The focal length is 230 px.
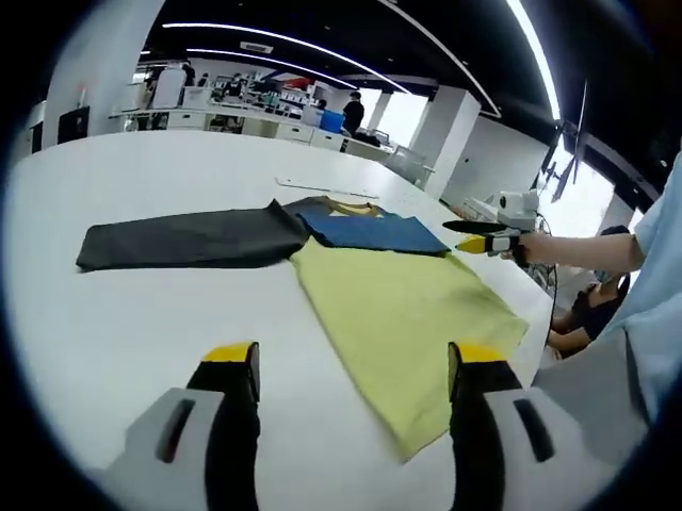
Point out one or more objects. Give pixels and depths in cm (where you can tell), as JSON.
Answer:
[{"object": "white desk", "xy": [139, 330]}, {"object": "shirt", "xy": [405, 309], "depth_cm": 26.6}]

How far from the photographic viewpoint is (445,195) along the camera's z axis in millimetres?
5040

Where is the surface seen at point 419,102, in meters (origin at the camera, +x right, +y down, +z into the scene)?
(1.760, -3.820, 4.747)

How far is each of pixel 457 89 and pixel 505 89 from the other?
1.094 metres

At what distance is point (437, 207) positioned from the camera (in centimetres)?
85.4

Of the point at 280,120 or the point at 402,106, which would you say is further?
the point at 402,106

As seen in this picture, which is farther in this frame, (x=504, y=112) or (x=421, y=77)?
(x=421, y=77)

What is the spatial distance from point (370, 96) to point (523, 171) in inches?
195.55

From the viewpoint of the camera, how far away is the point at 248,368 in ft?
0.267

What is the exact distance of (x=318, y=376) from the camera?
16.1 cm

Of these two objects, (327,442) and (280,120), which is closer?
(327,442)

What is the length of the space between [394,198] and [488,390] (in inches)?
26.87

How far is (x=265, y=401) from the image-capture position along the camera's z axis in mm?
126

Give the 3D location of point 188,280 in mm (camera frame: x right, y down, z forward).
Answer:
(-165, 31, 182)

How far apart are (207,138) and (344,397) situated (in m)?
0.878

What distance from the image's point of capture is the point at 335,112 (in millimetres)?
2344

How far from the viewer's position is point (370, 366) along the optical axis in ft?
0.602

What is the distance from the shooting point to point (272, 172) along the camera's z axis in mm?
509
